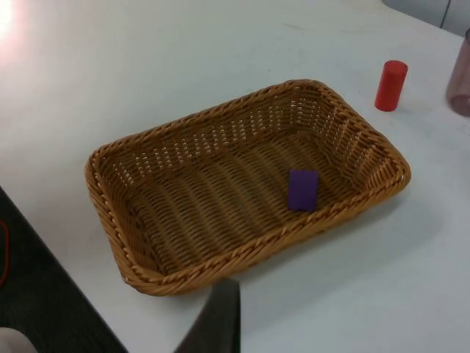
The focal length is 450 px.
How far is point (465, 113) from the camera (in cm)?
58.8
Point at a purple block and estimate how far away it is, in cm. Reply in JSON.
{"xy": [302, 188], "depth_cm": 46.9}
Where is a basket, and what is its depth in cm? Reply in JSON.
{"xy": [242, 106], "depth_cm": 52.1}
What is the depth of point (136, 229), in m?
0.453
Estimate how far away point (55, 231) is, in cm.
47.8
